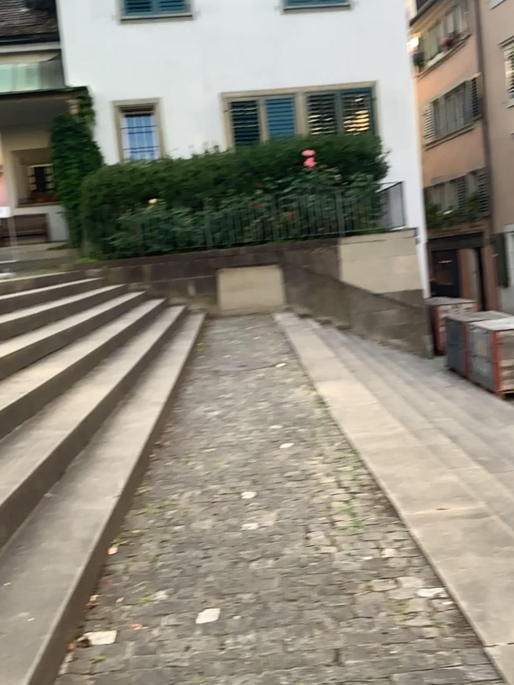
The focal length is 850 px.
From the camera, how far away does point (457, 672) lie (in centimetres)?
215

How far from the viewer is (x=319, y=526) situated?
11.0 ft

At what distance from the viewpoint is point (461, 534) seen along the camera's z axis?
10.2 ft

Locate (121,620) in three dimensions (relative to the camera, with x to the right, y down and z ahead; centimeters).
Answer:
(-41, 85, 261)

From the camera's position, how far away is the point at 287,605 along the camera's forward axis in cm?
264

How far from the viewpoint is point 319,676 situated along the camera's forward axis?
7.22ft

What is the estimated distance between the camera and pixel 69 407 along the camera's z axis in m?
4.83

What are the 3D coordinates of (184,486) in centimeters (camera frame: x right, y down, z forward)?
(-34, 68, 404)

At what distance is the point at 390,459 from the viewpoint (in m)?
4.21

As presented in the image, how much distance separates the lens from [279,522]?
11.3 ft

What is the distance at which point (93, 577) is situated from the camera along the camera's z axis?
2.76 metres

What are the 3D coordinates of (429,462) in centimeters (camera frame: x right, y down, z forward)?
(84, 59, 410)
